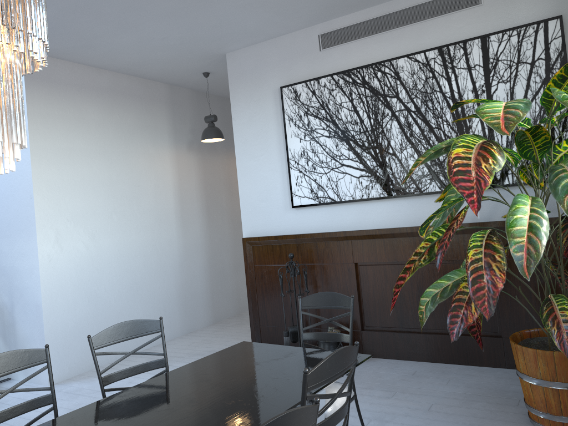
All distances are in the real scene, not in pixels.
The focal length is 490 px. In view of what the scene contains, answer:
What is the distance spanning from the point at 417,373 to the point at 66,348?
135 inches

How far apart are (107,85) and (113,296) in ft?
7.97

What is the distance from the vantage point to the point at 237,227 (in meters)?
7.55

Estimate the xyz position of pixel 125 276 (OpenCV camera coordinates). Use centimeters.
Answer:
(-183, 96, 567)

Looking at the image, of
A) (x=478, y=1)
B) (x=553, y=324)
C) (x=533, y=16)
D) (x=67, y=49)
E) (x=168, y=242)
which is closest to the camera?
(x=553, y=324)

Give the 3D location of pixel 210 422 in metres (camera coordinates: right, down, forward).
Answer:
(-0.28, 0.88, 1.87)

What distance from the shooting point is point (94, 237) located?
5.38 m

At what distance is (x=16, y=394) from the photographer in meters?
4.61

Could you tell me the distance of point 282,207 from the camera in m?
5.21

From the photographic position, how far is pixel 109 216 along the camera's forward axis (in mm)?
5568

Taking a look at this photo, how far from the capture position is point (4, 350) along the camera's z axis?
17.0ft

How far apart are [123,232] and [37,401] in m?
3.54

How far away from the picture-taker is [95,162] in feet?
18.0

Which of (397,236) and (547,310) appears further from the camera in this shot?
(397,236)

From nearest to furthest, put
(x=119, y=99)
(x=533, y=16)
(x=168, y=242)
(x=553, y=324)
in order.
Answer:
1. (x=553, y=324)
2. (x=533, y=16)
3. (x=119, y=99)
4. (x=168, y=242)

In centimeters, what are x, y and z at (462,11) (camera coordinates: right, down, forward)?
(153, -155, 421)

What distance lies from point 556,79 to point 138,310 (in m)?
4.87

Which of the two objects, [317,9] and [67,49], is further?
[67,49]

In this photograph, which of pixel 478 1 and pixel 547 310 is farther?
pixel 478 1

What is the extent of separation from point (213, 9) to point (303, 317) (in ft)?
10.2

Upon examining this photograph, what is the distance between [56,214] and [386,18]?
3784 millimetres

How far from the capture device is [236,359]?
2662 millimetres

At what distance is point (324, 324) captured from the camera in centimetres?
494
